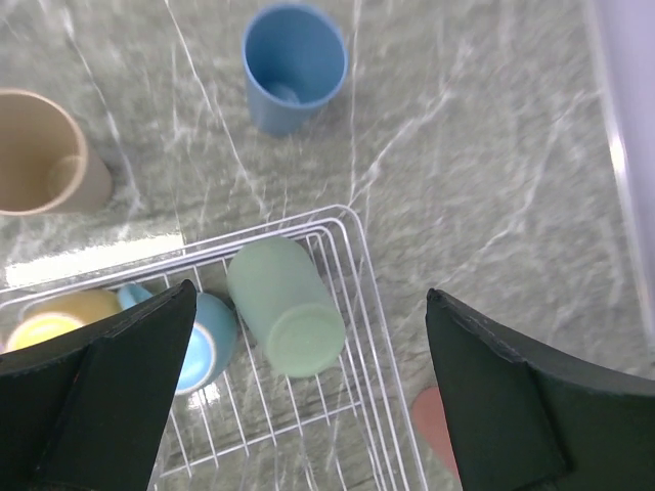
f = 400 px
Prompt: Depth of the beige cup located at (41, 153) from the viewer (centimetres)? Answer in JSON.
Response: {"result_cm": 35.5}

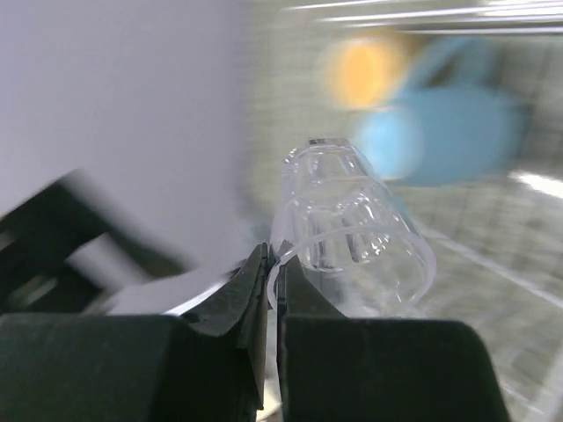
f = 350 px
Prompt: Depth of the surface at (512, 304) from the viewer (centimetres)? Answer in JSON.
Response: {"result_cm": 32.6}

